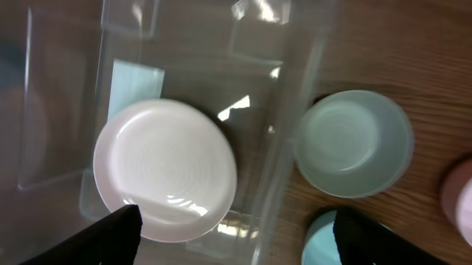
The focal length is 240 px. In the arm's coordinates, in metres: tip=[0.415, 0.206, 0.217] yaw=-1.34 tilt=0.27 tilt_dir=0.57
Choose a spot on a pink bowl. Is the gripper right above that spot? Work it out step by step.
Pink bowl: at (456, 192)
Spot straight below the gripper: (250, 129)
Offset right in the image ≈ 0.251 m
Offset up in the image ≈ -0.070 m
Image right, in the arm's axes = (cos(yaw), sin(yaw)) = (cos(-1.34), sin(-1.34)) = (0.229, -0.973)
Image up, in the arm's axes = (-sin(yaw), cos(yaw)) = (0.973, 0.229)
Move = offset right × image right + offset up × image up = 0.251 × (0.229, -0.973) + (-0.070) × (0.973, 0.229) = (-0.011, -0.260) m
Target = tip + move = (0.415, 0.206) + (-0.011, -0.260) = (0.404, -0.054) m
Distance to move = √((-0.011)² + (-0.260)²) = 0.260 m
Lined up (within 0.02 m)? 0.260 ≥ 0.02, so no
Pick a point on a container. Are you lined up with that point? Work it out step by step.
Container: at (230, 52)
Spot straight below the gripper: (250, 129)
Offset right in the image ≈ -0.027 m
Offset up in the image ≈ 0.097 m
Image right, in the arm's axes = (cos(yaw), sin(yaw)) = (cos(-1.34), sin(-1.34)) = (0.229, -0.973)
Image up, in the arm's axes = (-sin(yaw), cos(yaw)) = (0.973, 0.229)
Move = offset right × image right + offset up × image up = -0.027 × (0.229, -0.973) + 0.097 × (0.973, 0.229) = (0.088, 0.048) m
Target = tip + move = (0.415, 0.206) + (0.088, 0.048) = (0.503, 0.254) m
Distance to move = √(0.088² + 0.048²) = 0.100 m
Lined up (within 0.02 m)? 0.100 ≥ 0.02, so no
